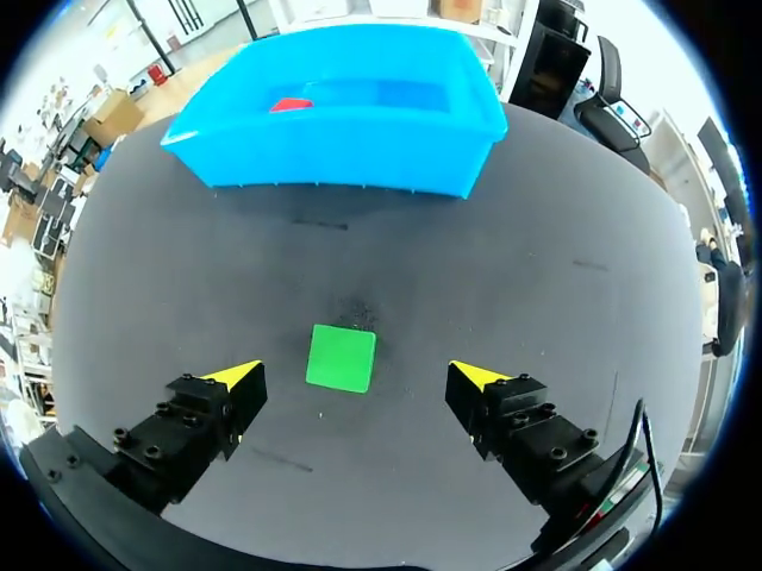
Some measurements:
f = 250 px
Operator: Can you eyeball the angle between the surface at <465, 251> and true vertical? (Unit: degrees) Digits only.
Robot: 90
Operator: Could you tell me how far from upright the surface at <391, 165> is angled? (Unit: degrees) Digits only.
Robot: 1
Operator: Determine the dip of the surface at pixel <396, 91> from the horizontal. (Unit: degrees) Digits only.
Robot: 1
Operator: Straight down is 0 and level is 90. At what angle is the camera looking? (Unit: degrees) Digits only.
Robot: 14
